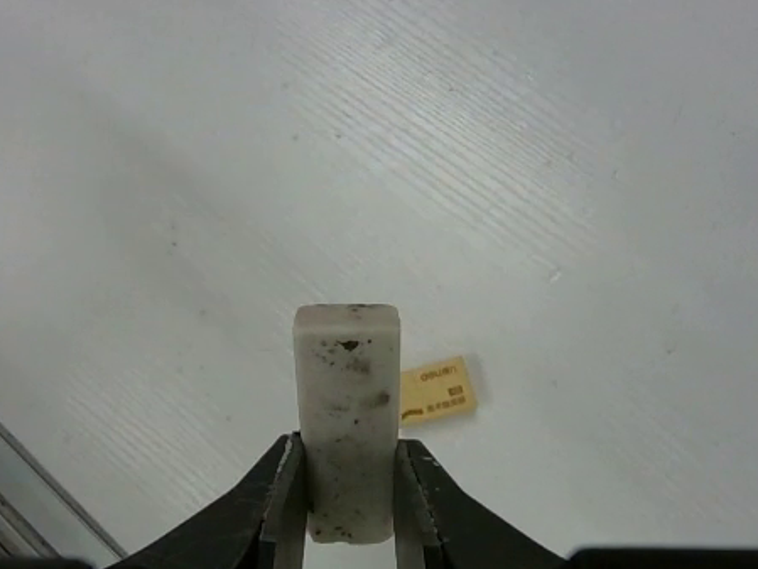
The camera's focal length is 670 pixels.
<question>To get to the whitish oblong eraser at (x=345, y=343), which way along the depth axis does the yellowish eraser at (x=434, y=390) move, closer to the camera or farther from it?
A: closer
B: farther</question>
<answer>A</answer>
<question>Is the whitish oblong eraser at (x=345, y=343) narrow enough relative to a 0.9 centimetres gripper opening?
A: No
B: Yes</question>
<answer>A</answer>
